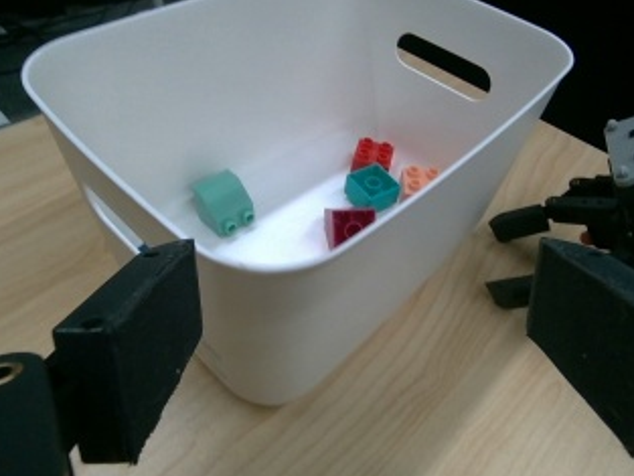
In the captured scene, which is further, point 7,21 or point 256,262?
point 7,21

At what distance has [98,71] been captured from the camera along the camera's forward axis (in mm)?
230

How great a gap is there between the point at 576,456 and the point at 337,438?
0.455 feet

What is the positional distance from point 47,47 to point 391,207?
245 millimetres

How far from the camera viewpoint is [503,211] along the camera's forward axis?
37.7cm

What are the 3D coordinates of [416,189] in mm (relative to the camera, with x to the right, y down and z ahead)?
(78, -38, 347)

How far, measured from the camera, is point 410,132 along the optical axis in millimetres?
376

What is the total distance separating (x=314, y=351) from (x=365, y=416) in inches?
2.95

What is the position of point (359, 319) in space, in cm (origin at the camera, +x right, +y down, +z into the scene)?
(2.2, 4.1, 22.5)

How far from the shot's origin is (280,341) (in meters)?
0.179

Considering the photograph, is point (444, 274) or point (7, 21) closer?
point (444, 274)

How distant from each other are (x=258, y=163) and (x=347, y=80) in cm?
10.5

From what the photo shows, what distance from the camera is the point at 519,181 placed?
40.5 centimetres

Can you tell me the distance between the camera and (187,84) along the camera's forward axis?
27.7cm

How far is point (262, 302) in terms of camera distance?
150 mm

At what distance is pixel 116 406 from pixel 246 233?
0.265 m

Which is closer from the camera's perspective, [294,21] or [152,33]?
[152,33]

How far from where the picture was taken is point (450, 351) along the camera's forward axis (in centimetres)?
28.6

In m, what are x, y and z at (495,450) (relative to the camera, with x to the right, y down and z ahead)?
(0.102, 0.122, 0.248)

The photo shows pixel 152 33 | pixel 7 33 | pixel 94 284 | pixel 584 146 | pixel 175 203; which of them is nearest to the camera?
pixel 152 33

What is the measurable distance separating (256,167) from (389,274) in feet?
0.626

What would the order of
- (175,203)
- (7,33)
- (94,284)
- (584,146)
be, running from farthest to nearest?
(7,33)
(584,146)
(175,203)
(94,284)

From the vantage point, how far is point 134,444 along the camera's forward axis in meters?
0.070
